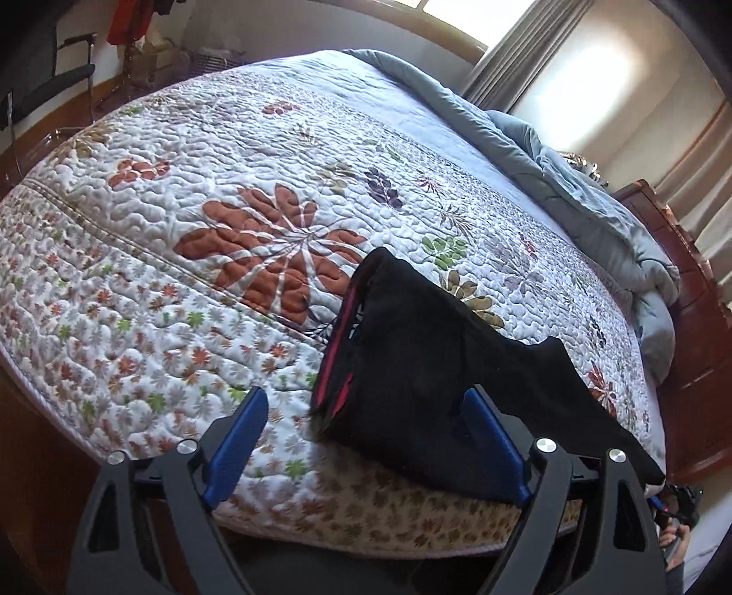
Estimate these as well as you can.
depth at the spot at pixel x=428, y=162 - 56.2 centimeters
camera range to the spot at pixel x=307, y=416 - 18.2 centimeters
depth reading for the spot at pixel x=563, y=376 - 30.6 centimeters
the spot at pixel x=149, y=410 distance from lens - 13.2 centimeters
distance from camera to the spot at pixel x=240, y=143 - 29.5 centimeters
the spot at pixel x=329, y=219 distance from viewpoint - 28.2 centimeters
